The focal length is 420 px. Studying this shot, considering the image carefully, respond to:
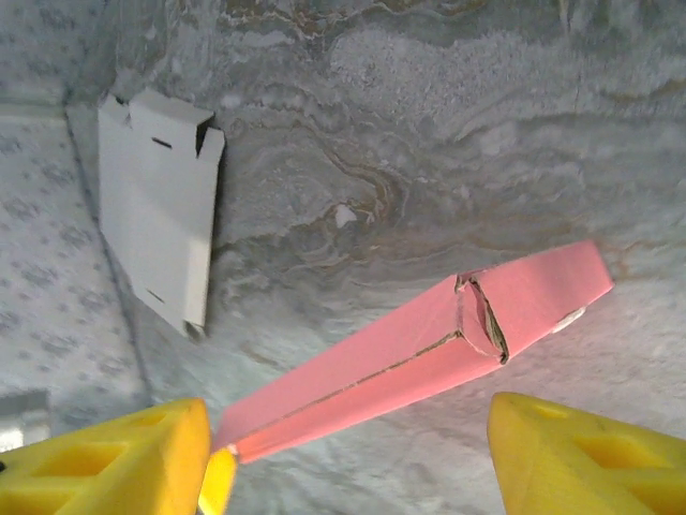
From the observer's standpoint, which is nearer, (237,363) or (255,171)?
(255,171)

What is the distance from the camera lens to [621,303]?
0.714 ft

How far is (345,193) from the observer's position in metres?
0.332

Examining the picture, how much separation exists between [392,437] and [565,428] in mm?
294

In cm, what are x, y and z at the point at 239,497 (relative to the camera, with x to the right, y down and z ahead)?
(-13.7, 31.2, 54.2)

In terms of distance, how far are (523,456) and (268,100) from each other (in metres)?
0.360

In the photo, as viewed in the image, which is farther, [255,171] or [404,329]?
[255,171]

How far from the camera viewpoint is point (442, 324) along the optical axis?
128 millimetres

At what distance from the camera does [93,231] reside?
0.742m

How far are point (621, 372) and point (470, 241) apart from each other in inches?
4.30

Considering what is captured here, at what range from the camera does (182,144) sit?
1.432 feet

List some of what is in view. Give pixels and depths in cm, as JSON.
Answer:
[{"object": "box", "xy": [429, 344], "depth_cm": 12.8}]

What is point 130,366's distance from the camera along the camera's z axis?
714mm

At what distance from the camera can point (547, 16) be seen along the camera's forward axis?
218mm

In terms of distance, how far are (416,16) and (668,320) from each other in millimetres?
226

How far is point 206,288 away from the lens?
0.504 meters

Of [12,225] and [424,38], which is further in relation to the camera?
[12,225]

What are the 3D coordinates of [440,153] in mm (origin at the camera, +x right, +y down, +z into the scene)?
(62, -68, 272)
